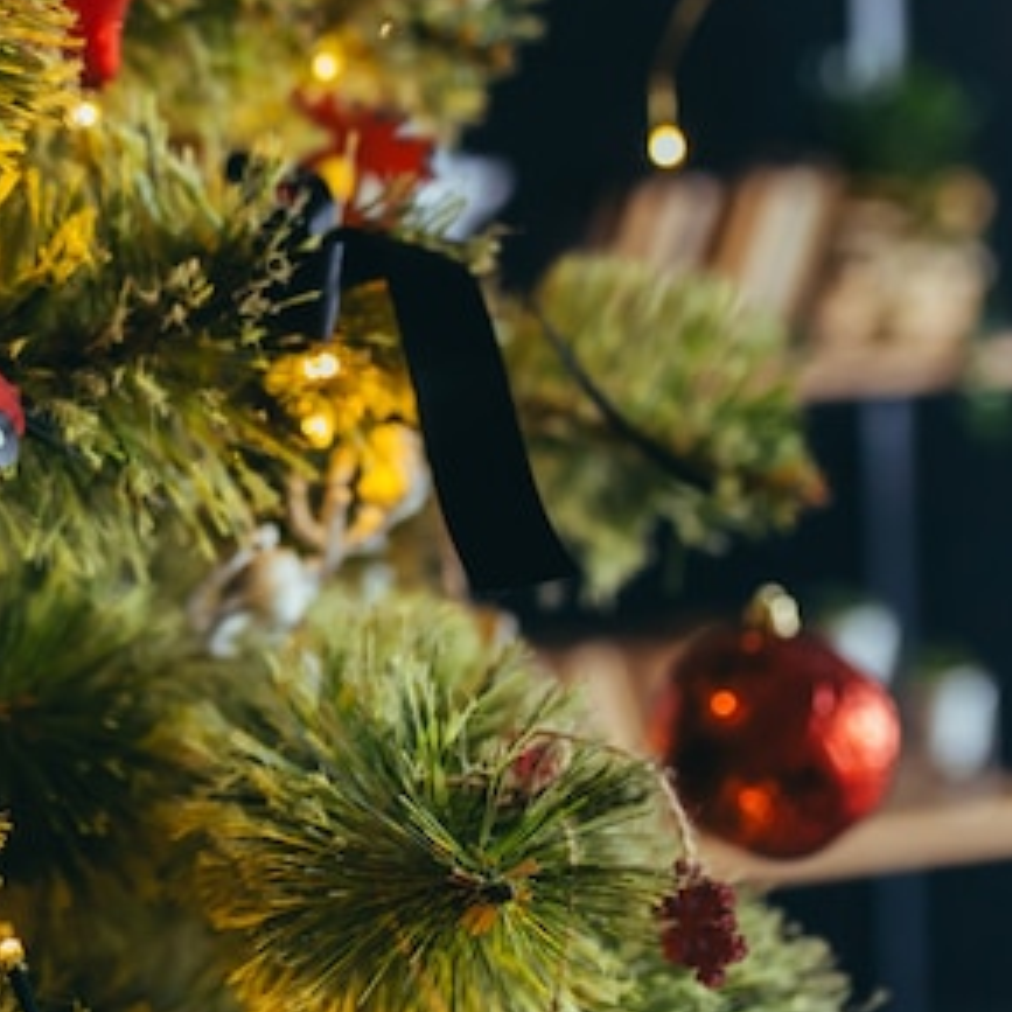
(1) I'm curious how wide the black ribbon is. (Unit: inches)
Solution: Looks like 1.1 inches.
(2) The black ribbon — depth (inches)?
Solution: It's roughly 32.2 inches from the lens.
